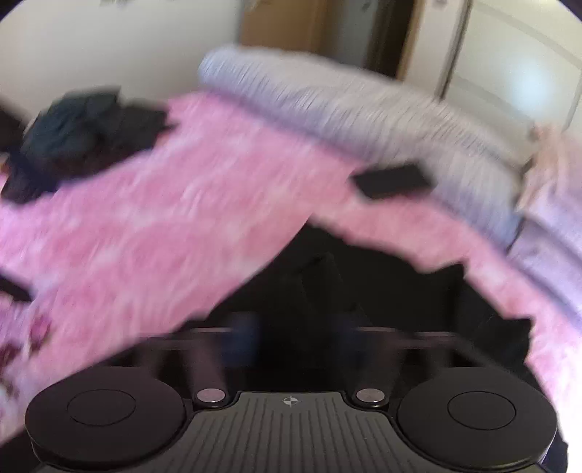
> I'd like the distance from the camera to the spot at (143, 194). Use inches. Return JSON.
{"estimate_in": 13.0}
> I'd like the distance from the camera to the spot at (464, 172). Use inches. Return JSON.
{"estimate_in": 16.0}
> I'd like the distance from the camera to the spot at (331, 100). Use inches. Return JSON.
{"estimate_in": 19.2}
> I'd like the distance from the camera to the spot at (356, 136). Use inches. Return JSON.
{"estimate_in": 19.2}
> I'd like the distance from the camera to the spot at (225, 94). Use inches. Return JSON.
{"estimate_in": 23.0}
> I'd like the distance from the camera to the spot at (292, 131). Use inches. Return JSON.
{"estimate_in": 20.7}
> Along the viewing direction, how far away is the spot at (147, 401), in inches? Return JSON.
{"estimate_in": 1.9}
> For the log: distance between the spot at (356, 136) and the spot at (147, 401), in inches? Return JSON.
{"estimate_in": 21.1}
